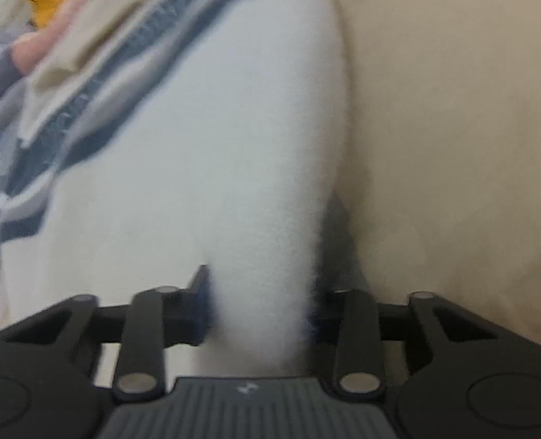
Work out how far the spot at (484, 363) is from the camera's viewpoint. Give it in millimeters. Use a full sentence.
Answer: Relative to the camera, the spot at (484, 363) sits at a depth of 59 mm.
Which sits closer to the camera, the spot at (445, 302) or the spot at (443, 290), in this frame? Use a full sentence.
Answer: Weighing the spot at (445, 302) against the spot at (443, 290) for camera distance, the nearer is the spot at (445, 302).
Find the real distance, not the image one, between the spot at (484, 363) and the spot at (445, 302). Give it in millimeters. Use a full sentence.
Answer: Measured point to point, the spot at (484, 363) and the spot at (445, 302) are 29 mm apart.
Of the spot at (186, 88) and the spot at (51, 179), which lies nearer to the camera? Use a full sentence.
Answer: In this photo, of the spot at (186, 88) and the spot at (51, 179), the one closer to the camera is the spot at (186, 88).
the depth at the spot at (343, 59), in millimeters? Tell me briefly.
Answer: The spot at (343, 59) is at a depth of 174 mm.
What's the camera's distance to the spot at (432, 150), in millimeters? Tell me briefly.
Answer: The spot at (432, 150) sits 138 mm from the camera.
